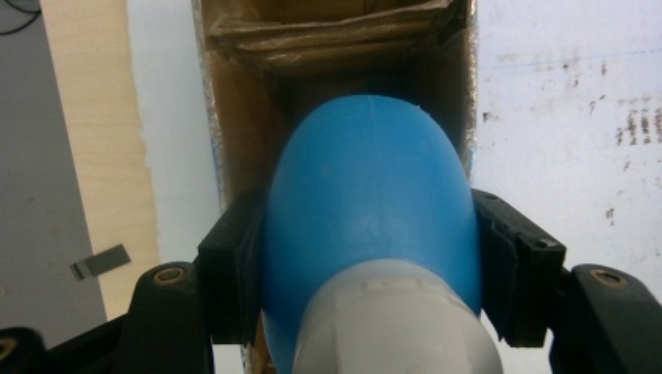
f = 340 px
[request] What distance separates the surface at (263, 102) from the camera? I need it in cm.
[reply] 19.5 cm
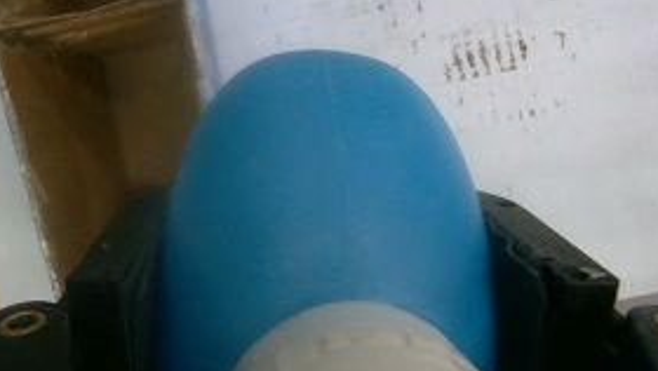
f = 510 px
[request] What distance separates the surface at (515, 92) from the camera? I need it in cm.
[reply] 45.6 cm
